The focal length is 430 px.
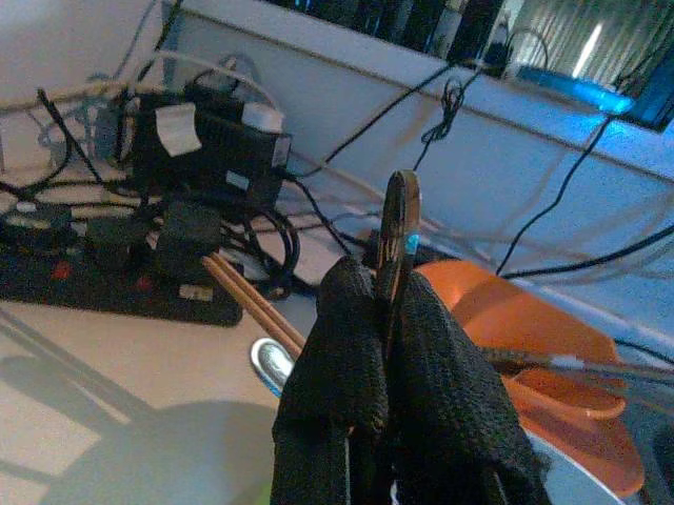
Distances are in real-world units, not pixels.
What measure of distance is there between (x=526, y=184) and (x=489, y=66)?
13.2 centimetres

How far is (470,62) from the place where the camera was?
17.94 inches

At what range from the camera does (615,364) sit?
0.323 metres

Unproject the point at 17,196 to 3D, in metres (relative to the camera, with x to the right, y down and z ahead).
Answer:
(-0.262, -0.046, 0.348)

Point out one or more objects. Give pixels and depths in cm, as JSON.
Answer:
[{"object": "thin utensil", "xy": [401, 226], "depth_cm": 7.7}]

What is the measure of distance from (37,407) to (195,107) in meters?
0.312

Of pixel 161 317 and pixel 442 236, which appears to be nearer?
pixel 161 317

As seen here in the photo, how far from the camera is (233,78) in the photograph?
0.537 meters

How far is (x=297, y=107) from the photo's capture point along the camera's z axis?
53.7cm

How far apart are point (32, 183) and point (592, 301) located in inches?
24.61

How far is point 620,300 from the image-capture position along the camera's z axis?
0.482 m

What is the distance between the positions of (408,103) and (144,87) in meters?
0.294

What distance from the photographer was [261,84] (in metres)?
0.547

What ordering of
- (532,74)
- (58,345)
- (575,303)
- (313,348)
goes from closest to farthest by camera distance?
(313,348) → (58,345) → (532,74) → (575,303)

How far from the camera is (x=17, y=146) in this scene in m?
0.430

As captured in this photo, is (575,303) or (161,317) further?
(575,303)

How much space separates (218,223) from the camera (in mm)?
321

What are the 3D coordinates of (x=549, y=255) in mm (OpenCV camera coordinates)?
(241, 4, 476)
